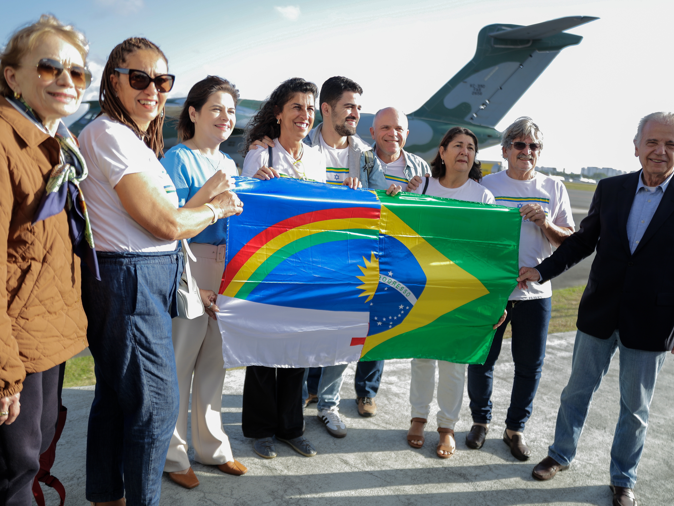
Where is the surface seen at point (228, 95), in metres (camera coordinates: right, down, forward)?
(-0.60, -0.87, 2.65)

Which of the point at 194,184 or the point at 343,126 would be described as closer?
the point at 194,184

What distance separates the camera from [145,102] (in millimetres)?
1841

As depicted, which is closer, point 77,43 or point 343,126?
point 77,43

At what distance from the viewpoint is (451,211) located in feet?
9.52

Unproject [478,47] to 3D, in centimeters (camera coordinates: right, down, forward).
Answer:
(480, -696, 1623)

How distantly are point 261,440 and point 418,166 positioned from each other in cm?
221

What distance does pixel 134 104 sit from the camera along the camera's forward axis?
6.00 ft

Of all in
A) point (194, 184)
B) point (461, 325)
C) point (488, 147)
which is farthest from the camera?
point (488, 147)

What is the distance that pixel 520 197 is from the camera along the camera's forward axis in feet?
10.2

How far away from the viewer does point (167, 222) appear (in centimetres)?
176

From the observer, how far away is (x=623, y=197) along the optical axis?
2.64 metres

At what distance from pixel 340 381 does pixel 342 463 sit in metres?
0.64

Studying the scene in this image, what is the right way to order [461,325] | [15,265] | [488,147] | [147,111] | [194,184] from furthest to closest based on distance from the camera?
[488,147]
[461,325]
[194,184]
[147,111]
[15,265]

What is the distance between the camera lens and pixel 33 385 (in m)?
1.56

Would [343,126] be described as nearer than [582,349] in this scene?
No

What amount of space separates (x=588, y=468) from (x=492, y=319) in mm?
1082

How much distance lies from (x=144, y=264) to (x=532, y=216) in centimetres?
222

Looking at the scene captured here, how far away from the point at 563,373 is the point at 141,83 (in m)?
4.17

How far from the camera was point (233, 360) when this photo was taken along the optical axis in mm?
2588

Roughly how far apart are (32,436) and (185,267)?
2.70 feet

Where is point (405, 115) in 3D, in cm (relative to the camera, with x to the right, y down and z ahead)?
(52, -104, 363)

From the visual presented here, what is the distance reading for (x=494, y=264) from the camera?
2934 mm
